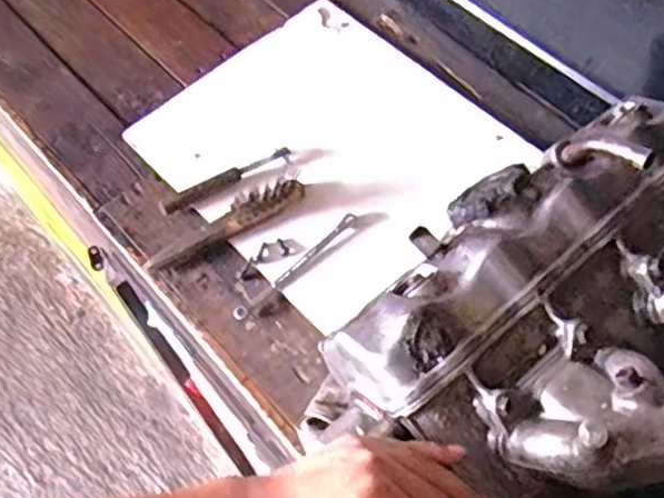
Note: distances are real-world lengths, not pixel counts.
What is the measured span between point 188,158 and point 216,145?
0.129 feet

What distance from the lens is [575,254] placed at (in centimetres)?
50.8

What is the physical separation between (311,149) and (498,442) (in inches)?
21.35

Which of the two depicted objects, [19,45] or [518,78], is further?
[19,45]

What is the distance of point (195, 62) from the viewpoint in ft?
3.318

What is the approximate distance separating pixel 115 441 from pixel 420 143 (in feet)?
2.876

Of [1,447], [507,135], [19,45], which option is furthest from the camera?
[1,447]

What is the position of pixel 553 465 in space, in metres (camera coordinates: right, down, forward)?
(0.127, 0.125, 0.432)

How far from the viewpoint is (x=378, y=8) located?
1057 mm

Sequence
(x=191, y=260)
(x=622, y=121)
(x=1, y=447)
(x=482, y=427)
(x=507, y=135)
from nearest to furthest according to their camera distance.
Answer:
(x=482, y=427), (x=622, y=121), (x=191, y=260), (x=507, y=135), (x=1, y=447)

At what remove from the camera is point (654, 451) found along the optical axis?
16.46 inches

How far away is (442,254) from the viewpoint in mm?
529

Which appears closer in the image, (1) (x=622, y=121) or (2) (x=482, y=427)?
(2) (x=482, y=427)

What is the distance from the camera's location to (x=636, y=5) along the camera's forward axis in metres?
0.924

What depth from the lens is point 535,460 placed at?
1.442ft

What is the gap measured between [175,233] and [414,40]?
1.405ft

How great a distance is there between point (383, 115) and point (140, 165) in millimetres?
315

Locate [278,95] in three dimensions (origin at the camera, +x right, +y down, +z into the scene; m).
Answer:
(-0.071, -0.201, 0.970)

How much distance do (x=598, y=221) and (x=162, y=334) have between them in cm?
62.4

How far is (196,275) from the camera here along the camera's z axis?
85.4 cm

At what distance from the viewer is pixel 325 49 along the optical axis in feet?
3.325

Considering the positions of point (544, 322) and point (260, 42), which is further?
point (260, 42)

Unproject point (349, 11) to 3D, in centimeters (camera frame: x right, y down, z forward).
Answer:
(2.3, -33.3, 105.3)
